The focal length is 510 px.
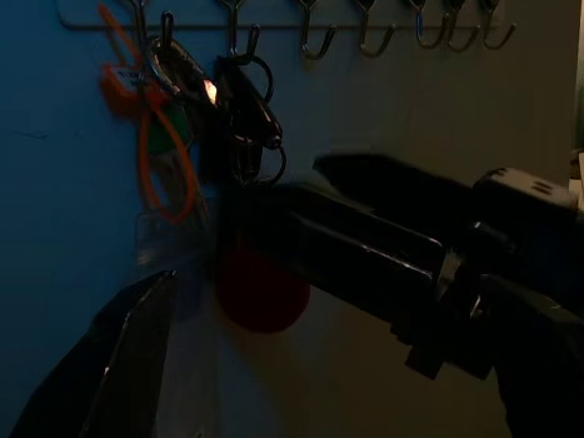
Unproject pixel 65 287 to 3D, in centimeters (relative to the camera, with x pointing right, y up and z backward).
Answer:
(-6.9, -2.1, -15.4)

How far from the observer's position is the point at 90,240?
0.156m

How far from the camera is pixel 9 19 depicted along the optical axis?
0.134 meters

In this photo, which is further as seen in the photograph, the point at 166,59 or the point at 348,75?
the point at 348,75

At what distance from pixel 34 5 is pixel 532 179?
0.149 metres

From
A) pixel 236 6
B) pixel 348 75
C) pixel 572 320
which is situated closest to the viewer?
pixel 572 320

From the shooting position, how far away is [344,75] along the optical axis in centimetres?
22.1

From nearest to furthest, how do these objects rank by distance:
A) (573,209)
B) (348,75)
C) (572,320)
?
(572,320) → (573,209) → (348,75)

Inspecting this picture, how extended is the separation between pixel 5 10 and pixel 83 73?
0.024 meters

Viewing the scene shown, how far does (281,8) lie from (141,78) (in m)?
0.066

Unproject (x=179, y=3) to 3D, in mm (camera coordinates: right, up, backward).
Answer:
(-36, 69, -164)

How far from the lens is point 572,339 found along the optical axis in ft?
0.256

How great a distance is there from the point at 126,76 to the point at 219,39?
0.124 ft

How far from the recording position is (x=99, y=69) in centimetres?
15.1

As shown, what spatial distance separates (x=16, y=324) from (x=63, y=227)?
31mm

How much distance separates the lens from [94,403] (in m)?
0.067

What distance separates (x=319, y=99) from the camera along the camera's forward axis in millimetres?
212

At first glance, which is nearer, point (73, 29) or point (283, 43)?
point (73, 29)

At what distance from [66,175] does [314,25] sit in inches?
4.44

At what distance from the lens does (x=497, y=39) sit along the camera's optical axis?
29.7 cm

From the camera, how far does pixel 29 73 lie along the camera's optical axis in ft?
0.455

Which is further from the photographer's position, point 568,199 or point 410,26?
point 410,26

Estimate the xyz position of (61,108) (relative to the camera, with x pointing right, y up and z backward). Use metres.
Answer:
(-0.066, 0.032, -0.146)
